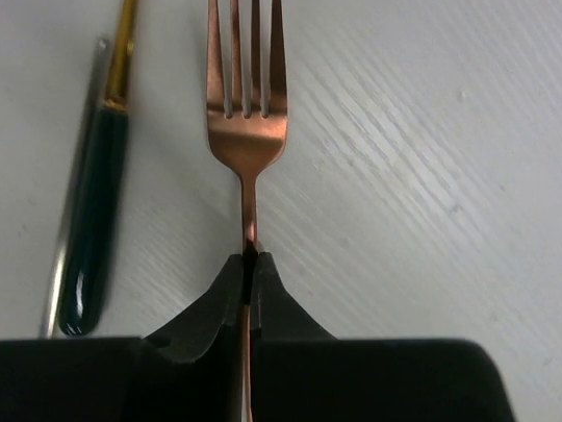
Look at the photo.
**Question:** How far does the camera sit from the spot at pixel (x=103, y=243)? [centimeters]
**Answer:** 14.2 cm.

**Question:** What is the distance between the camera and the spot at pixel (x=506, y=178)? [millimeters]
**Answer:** 154 mm.

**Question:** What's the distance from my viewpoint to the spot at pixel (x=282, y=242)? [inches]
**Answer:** 6.0 in.

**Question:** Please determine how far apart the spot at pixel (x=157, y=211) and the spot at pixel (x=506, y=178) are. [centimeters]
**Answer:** 12.8 cm.

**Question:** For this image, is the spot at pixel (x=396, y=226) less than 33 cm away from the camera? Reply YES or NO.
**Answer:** YES.

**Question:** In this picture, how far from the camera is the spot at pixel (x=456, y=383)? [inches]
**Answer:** 1.2 in.

